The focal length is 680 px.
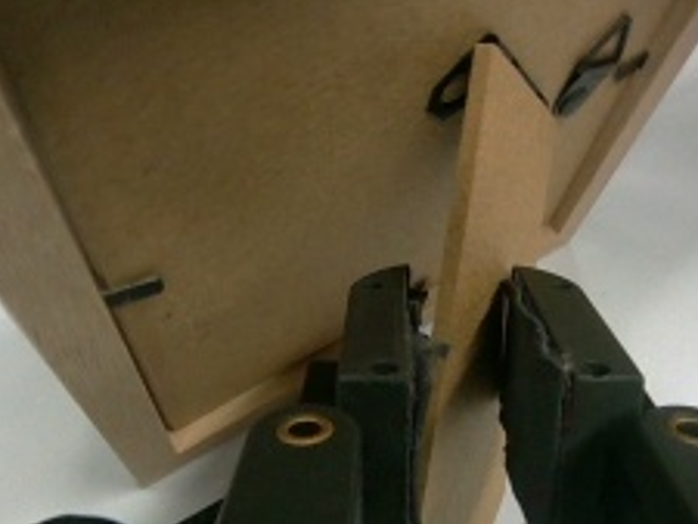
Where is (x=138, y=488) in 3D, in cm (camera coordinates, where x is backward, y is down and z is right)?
(-13.8, 4.6, -4.3)

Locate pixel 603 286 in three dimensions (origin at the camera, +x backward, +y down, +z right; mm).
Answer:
(-171, 6, 67)

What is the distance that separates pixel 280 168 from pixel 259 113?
0.011 m

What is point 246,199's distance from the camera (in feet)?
0.326

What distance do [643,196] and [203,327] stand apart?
0.136 metres

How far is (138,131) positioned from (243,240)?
28 mm

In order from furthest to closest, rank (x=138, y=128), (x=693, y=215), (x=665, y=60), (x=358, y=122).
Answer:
(x=693, y=215) > (x=665, y=60) > (x=358, y=122) > (x=138, y=128)

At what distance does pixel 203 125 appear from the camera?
8.5 cm

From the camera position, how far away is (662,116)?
0.689ft

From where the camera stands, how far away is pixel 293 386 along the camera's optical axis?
0.454 ft

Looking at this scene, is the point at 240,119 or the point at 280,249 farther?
the point at 280,249

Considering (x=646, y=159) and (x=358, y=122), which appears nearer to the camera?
(x=358, y=122)

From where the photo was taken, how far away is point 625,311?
0.167m

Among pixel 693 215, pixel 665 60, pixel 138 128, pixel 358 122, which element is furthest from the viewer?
pixel 693 215

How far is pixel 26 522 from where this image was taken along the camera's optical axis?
134 millimetres

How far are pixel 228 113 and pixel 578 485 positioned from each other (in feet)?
0.198

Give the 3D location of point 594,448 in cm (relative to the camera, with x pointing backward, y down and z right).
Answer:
(-6.7, 1.9, 2.6)

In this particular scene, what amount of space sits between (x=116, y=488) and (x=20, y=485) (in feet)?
0.062

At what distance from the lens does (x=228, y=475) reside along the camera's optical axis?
0.447ft

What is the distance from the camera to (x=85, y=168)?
80 mm

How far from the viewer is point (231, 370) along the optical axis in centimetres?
12.5

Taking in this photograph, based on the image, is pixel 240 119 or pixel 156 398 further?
pixel 156 398
